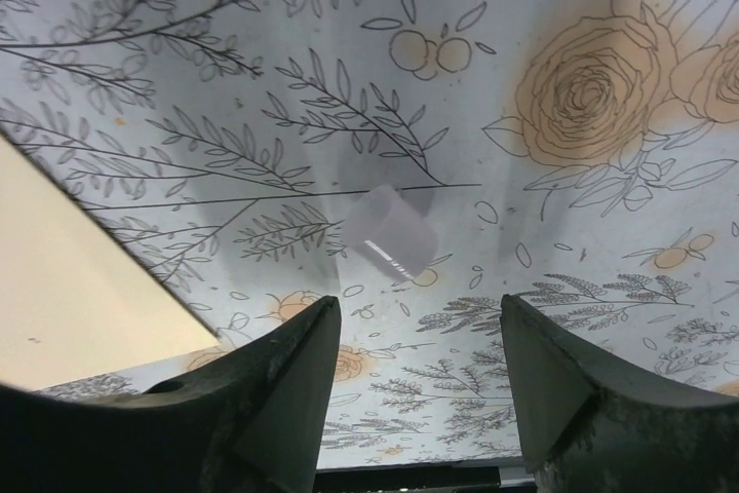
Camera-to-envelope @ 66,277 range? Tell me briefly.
Looks like 5.4 inches.

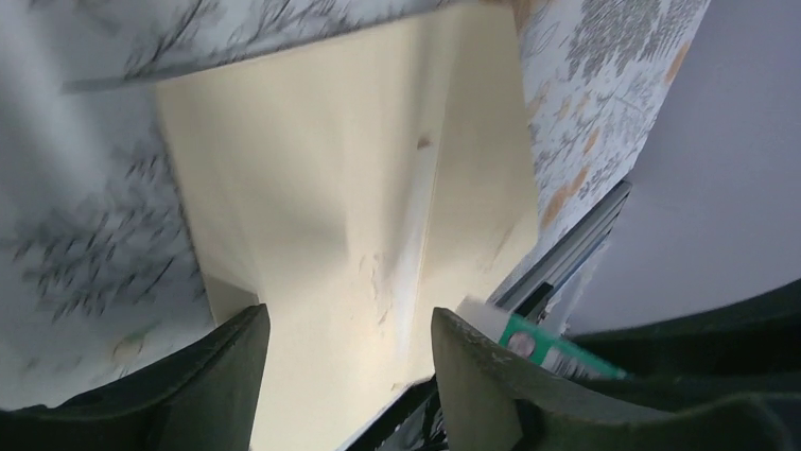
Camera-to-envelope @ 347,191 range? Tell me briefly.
Looks like 6.2 inches.

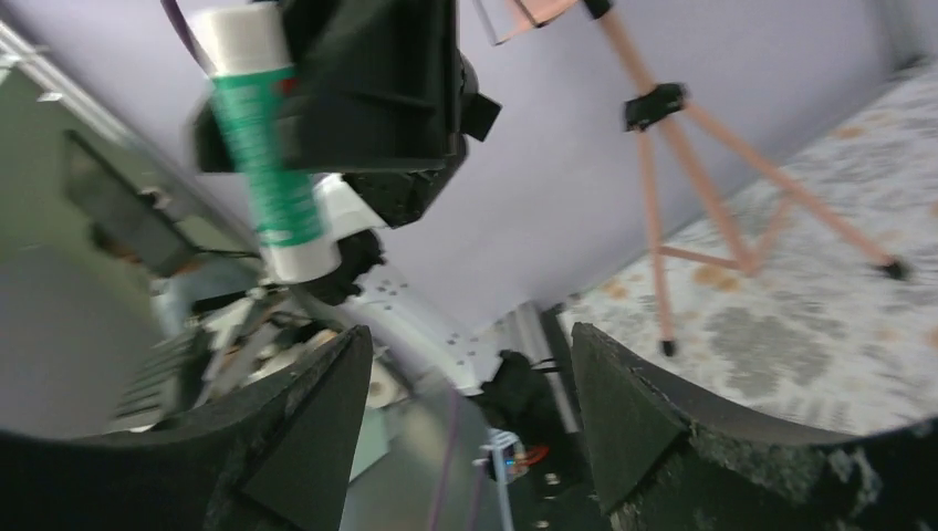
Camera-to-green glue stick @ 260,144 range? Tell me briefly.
Looks like 5.0 inches.

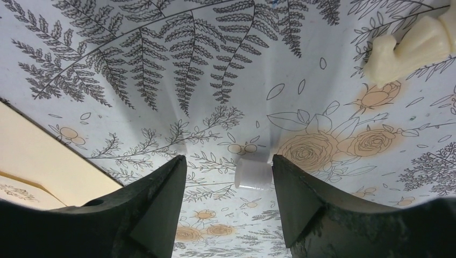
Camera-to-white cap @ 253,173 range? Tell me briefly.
Looks like 6.1 inches.

